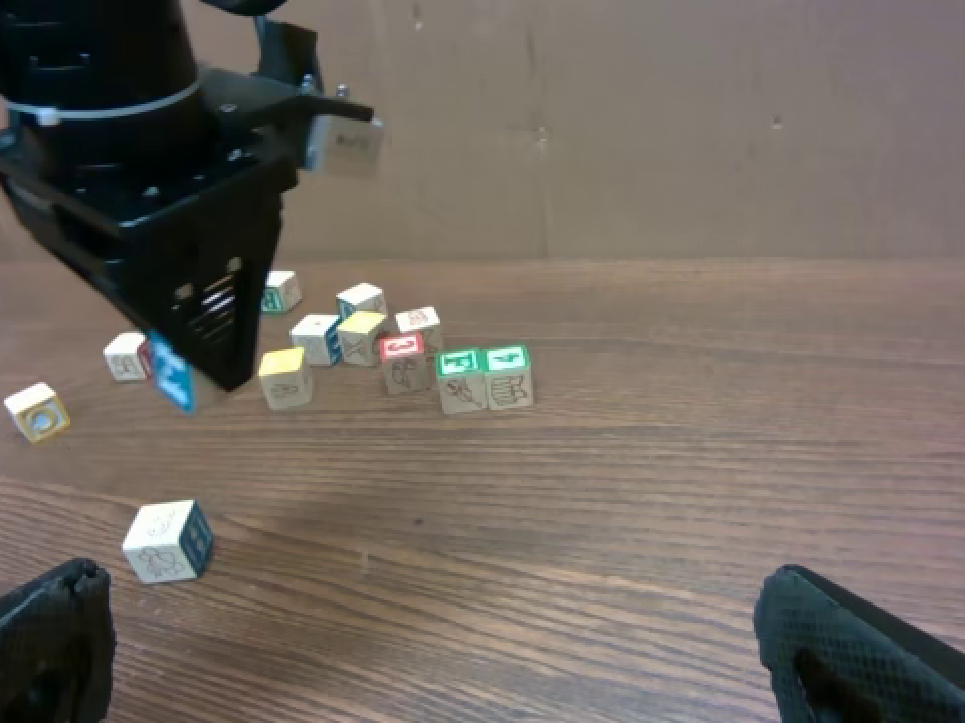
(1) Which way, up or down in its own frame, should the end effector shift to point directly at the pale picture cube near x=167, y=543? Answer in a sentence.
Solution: Move down.
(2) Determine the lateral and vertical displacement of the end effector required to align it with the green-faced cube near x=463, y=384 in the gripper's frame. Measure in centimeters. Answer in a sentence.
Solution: The gripper should go 0.6 centimetres to the right and 12.1 centimetres down.
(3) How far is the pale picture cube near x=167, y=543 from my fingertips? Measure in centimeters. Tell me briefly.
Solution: 27.7 centimetres in a straight line.
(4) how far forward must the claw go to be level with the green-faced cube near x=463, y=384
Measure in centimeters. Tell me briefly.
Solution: 30.9 centimetres or so.
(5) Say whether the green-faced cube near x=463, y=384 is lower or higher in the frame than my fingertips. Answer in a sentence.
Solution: In the frame, the green-faced cube near x=463, y=384 appears higher than the fingertips.
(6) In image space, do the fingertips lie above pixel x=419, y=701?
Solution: Yes.
